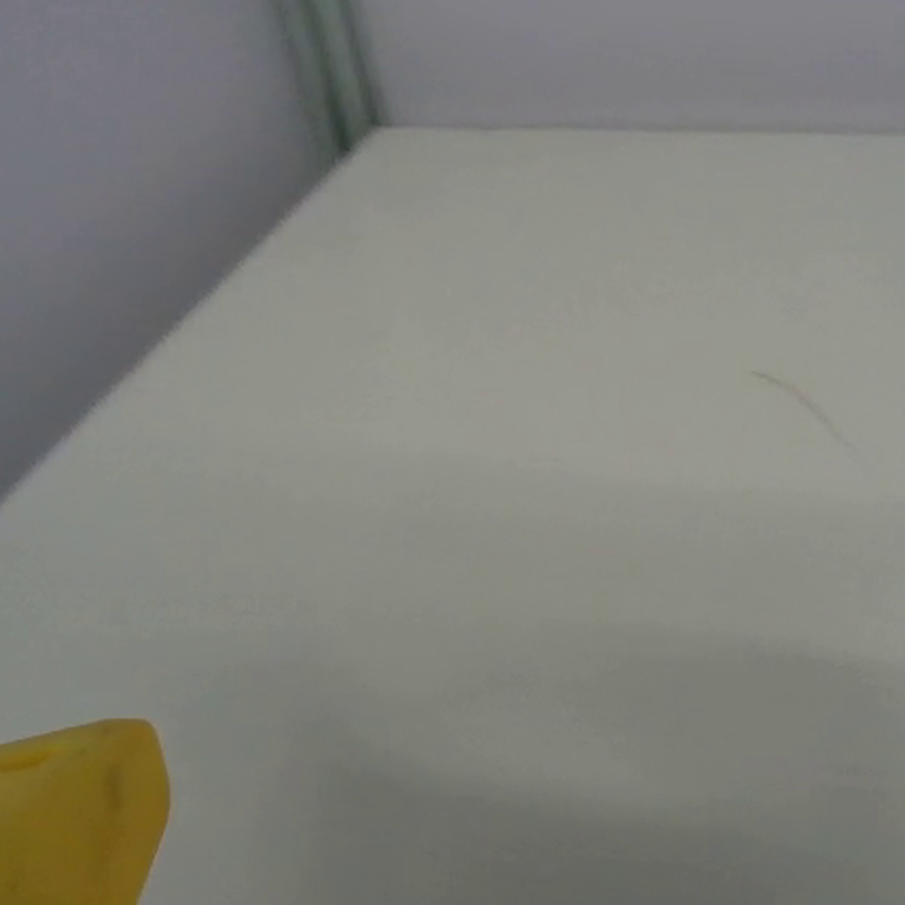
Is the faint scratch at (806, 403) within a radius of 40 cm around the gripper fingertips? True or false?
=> true
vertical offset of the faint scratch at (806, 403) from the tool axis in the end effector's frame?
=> down: 2.7 cm
